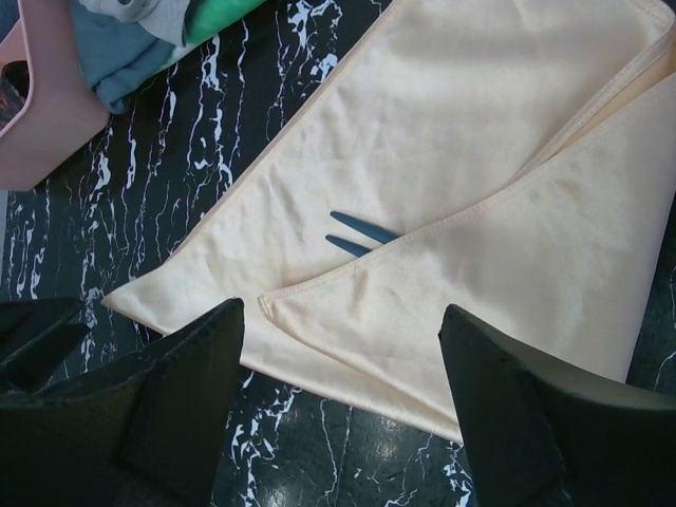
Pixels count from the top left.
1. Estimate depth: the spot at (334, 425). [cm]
30.7 cm
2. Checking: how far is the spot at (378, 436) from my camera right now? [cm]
28.8 cm
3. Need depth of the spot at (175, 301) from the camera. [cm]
38.9 cm
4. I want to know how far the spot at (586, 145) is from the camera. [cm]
22.5 cm
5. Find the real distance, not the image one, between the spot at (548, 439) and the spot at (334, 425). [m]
0.257 m
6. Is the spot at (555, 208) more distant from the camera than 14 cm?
Yes
